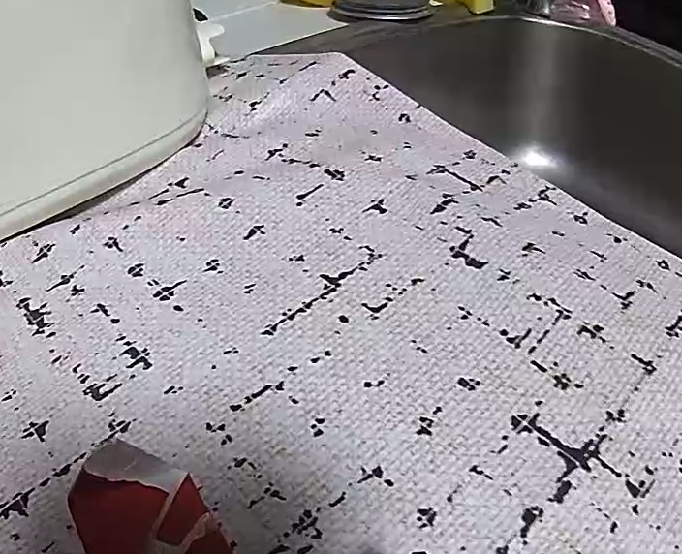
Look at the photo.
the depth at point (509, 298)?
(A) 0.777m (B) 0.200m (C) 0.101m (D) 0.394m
B

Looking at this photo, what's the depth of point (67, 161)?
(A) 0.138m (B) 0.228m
B

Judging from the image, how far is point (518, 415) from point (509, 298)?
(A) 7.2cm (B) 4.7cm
B

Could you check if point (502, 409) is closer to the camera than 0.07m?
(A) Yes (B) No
B

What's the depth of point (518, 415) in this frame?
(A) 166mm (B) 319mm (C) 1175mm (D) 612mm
A

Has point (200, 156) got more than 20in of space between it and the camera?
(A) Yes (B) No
B

